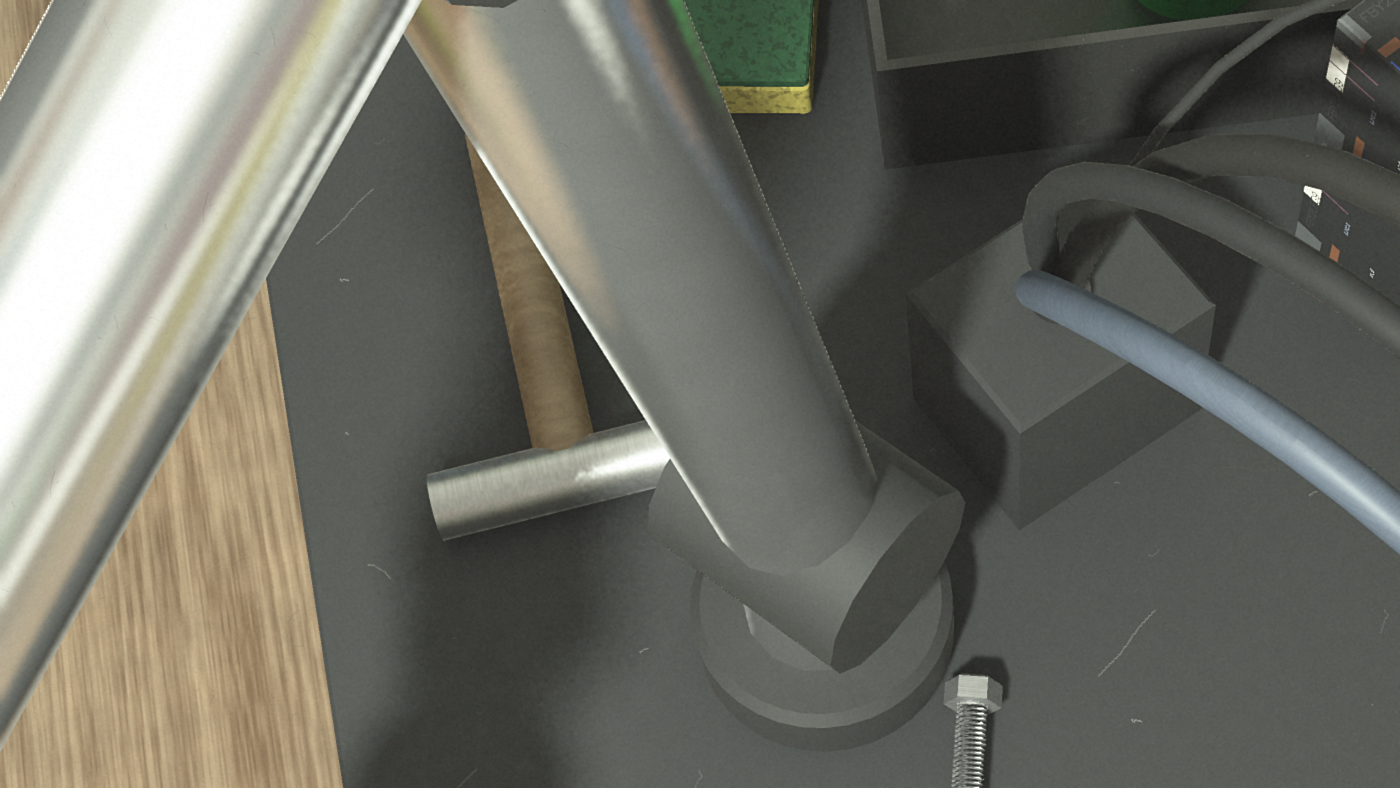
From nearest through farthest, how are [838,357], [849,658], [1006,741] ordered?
[849,658] < [1006,741] < [838,357]

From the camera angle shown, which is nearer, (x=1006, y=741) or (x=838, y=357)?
(x=1006, y=741)

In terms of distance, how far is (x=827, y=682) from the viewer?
96.5 cm

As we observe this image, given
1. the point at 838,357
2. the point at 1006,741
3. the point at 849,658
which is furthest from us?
the point at 838,357

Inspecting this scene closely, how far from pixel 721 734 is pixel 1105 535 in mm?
168

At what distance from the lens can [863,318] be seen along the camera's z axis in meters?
1.07

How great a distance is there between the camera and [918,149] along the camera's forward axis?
1087 mm

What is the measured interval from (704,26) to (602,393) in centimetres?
16.5

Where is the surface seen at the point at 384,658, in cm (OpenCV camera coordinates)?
(-12.3, 10.3, 102.6)

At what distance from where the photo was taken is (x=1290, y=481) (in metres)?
1.02

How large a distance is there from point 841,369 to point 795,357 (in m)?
0.33

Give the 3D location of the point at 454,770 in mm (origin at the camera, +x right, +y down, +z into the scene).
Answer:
(-94, 144, 1002)

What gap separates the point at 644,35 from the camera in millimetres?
549

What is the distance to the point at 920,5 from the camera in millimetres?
1130

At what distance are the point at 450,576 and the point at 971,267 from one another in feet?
0.79

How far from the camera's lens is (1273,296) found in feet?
3.46

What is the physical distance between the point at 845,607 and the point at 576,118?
34.4 centimetres

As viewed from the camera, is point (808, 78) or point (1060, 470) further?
point (808, 78)

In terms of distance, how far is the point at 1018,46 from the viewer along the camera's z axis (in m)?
1.03

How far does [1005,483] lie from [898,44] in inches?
8.83

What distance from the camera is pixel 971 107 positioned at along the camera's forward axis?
1062 millimetres

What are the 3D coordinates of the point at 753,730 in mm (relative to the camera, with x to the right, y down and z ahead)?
(20, 127, 991)

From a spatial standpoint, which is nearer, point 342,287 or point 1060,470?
point 1060,470
